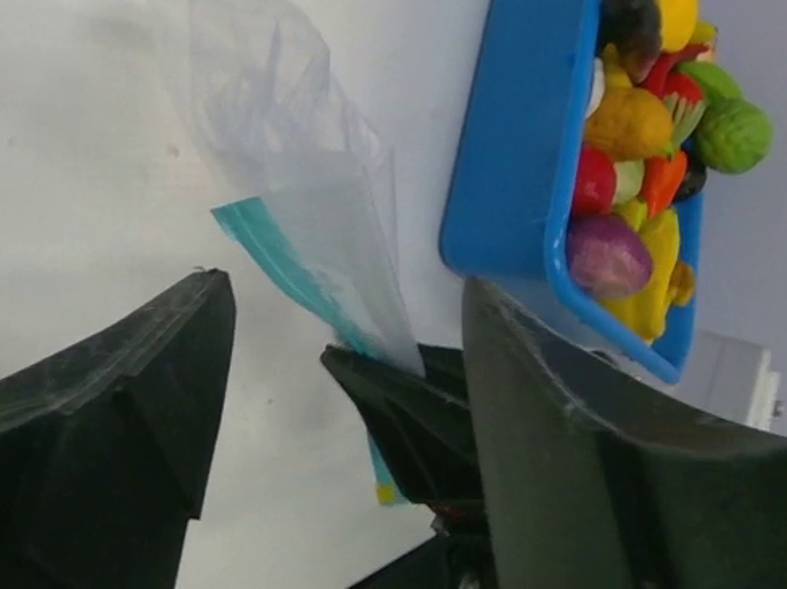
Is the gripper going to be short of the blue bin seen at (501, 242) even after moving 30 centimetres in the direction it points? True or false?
False
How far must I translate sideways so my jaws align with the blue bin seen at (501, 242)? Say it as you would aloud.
Ten centimetres right
